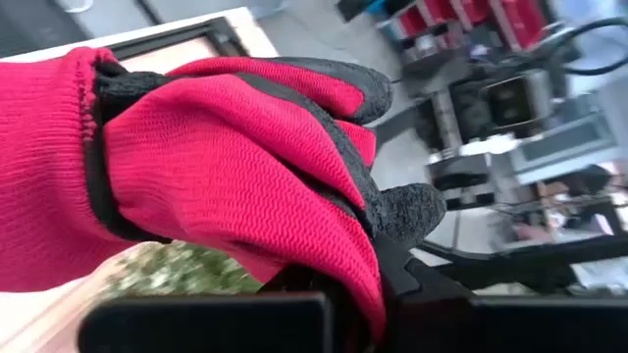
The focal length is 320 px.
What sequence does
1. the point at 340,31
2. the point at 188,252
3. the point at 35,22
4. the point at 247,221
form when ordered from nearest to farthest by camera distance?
the point at 247,221, the point at 188,252, the point at 35,22, the point at 340,31

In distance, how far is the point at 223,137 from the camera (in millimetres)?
76

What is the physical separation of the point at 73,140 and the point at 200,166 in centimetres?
3.9

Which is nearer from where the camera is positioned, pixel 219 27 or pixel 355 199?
pixel 355 199

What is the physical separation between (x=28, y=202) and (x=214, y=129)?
0.187 feet

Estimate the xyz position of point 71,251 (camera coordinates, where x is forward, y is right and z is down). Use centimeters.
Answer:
(10.0, -7.8, 2.3)

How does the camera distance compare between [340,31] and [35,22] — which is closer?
[35,22]

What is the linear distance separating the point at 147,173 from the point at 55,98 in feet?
0.110

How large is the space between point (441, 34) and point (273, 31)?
7.491 feet

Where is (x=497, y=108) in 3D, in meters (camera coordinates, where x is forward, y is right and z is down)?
(0.303, 0.174, -0.068)

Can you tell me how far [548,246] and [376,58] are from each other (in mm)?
3540

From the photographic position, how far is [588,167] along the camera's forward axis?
4152 mm

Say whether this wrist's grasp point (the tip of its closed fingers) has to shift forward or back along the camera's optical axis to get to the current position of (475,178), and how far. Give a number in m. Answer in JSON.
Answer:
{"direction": "forward", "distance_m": 0.193}

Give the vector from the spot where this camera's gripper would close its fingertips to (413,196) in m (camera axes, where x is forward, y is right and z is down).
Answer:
(0.014, 0.028, -0.012)

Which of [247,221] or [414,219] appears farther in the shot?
[414,219]

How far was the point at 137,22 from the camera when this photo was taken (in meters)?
1.483

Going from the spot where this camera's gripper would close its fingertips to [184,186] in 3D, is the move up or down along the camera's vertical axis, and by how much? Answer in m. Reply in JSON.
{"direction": "up", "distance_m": 0.017}

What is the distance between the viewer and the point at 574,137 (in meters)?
4.406

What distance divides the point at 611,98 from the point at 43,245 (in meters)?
5.895

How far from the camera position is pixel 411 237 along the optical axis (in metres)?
0.118

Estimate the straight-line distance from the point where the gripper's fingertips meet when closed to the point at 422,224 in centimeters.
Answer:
3.3

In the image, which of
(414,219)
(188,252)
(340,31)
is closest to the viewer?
(414,219)

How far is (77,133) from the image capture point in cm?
8.4

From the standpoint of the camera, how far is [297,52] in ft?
8.208

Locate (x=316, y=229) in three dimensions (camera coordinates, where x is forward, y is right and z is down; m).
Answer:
(0.068, 0.000, 0.011)

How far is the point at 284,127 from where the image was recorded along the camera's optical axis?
7.4 cm

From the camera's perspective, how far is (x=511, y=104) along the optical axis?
296 mm
